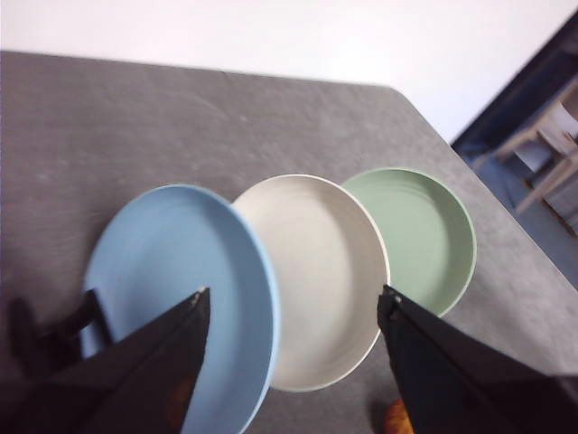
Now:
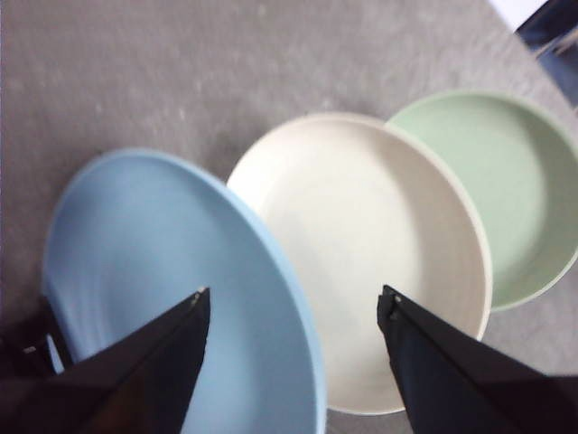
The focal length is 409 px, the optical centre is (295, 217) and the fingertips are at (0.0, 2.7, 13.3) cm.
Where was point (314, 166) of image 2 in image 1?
[281, 210]
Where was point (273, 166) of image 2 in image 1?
[253, 211]
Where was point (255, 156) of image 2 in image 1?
[240, 205]
